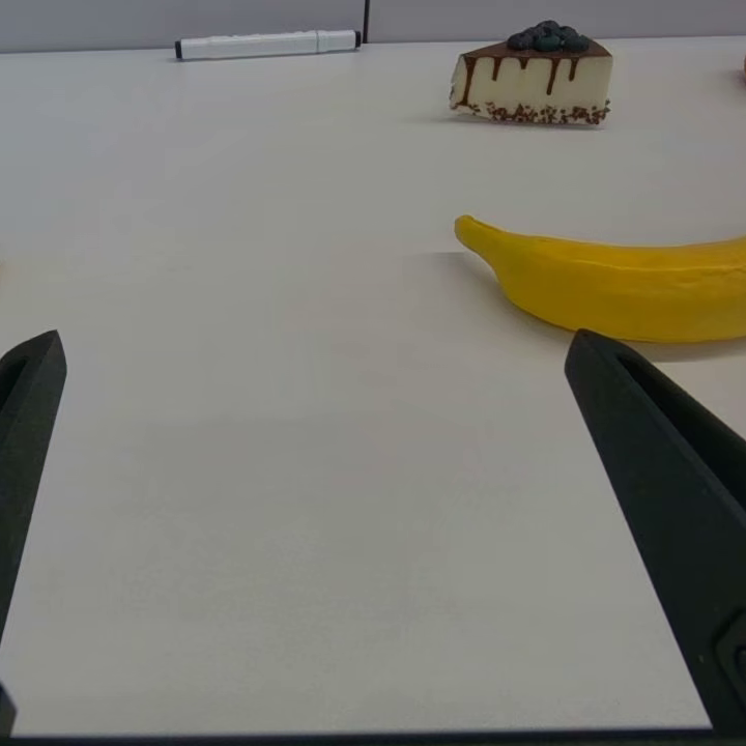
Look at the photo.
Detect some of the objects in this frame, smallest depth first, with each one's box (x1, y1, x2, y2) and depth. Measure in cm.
cheesecake slice: [450, 22, 612, 125]; 41.3 cm
white marker: [175, 30, 362, 60]; 54.4 cm

